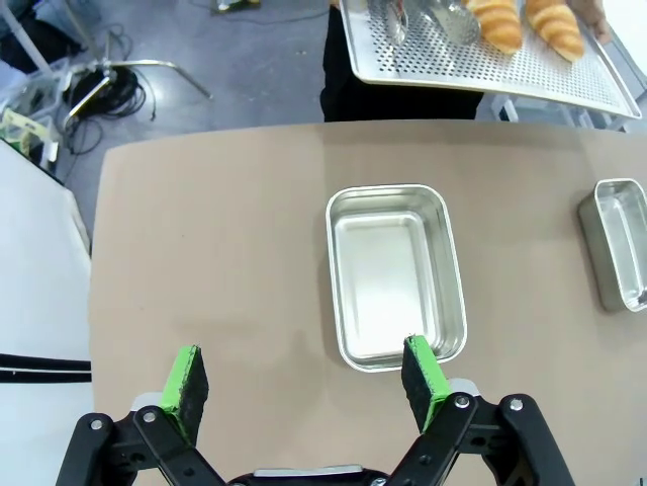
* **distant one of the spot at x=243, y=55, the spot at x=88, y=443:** The spot at x=243, y=55.
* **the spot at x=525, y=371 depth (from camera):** 37 centimeters.
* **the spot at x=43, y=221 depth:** 107 centimeters.
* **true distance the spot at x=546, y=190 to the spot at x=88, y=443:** 53 centimeters.
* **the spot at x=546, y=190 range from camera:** 43 centimeters.
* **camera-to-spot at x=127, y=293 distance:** 39 centimeters.
